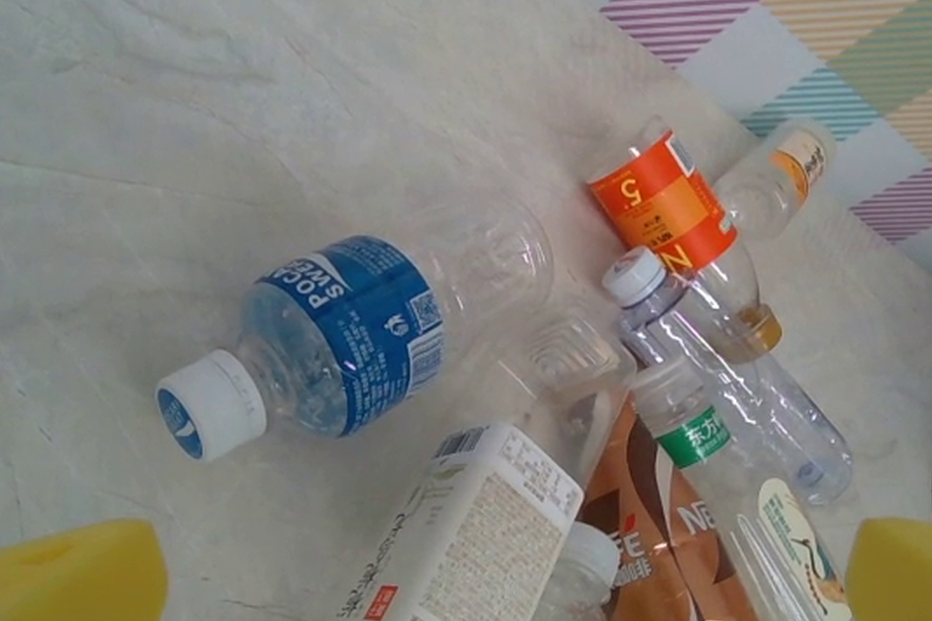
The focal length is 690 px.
> To grasp the blue-labelled bottle at pixel (363, 320), what opening width is needed?
[a] 6.0 centimetres
[b] 3.3 centimetres
[a]
> distance from camera to the blue-labelled bottle at pixel (363, 320)?
[a] 22.3 centimetres
[b] 45.3 centimetres
[c] 31.8 centimetres
[a]
> For the log: distance between the white-labelled bottle at pixel (767, 185) and the blue-labelled bottle at pixel (363, 320)?
[a] 68.6 centimetres
[b] 35.2 centimetres
[b]
